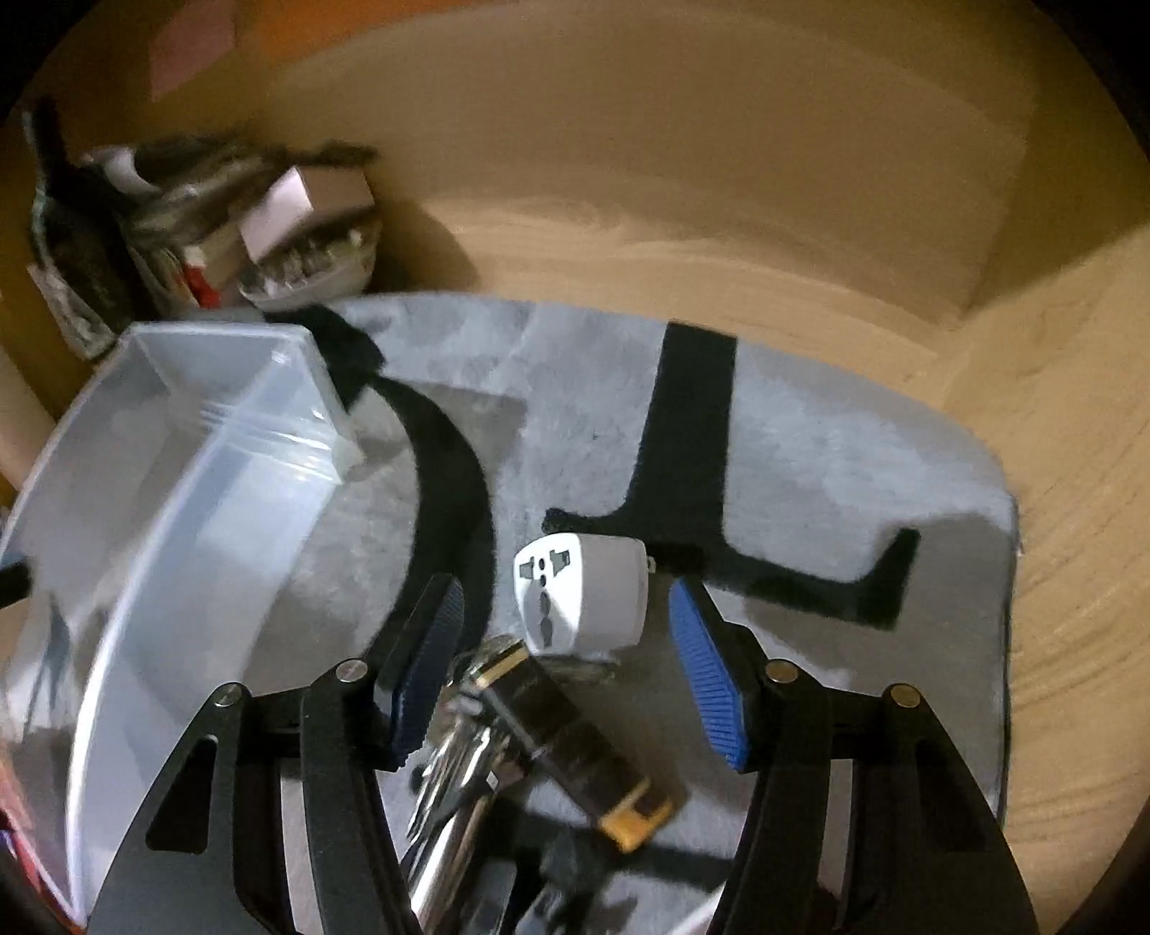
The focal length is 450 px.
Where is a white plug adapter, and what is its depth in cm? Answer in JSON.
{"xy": [583, 590], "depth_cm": 12.1}
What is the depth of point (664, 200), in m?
0.230
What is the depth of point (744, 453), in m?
0.197
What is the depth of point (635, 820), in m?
0.106
